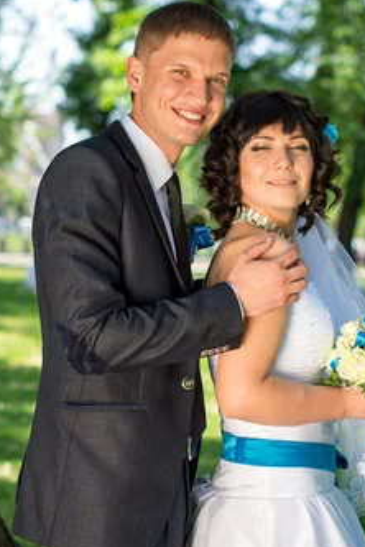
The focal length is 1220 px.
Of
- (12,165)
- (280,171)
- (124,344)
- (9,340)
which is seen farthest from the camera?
(12,165)

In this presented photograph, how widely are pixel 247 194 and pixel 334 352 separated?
21.5 inches

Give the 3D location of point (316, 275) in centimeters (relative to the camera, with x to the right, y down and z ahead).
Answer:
(43, 1, 389)

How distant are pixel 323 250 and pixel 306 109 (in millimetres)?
497

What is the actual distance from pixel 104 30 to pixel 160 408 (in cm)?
3428

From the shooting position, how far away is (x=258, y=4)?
26728mm

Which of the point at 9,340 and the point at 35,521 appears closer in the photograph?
the point at 35,521

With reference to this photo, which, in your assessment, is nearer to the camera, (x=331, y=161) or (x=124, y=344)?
(x=124, y=344)

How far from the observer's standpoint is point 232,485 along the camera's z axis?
3.66 metres

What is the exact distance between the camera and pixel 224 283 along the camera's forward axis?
10.5 feet

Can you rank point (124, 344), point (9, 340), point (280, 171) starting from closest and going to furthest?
point (124, 344) → point (280, 171) → point (9, 340)

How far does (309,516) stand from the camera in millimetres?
3591

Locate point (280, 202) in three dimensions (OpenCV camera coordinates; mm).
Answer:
(289, -209, 3612)

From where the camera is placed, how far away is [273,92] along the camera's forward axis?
373 cm

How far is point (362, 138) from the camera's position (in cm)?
2583

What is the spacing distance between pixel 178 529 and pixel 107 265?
2.69 ft

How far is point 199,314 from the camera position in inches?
122

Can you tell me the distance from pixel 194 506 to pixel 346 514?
46cm

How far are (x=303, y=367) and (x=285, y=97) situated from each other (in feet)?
2.67

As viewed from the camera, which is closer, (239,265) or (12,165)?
(239,265)

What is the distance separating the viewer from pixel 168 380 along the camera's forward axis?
11.0 ft

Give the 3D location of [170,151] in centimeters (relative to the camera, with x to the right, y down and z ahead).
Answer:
(-4, -35, 352)

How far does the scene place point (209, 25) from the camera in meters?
3.48
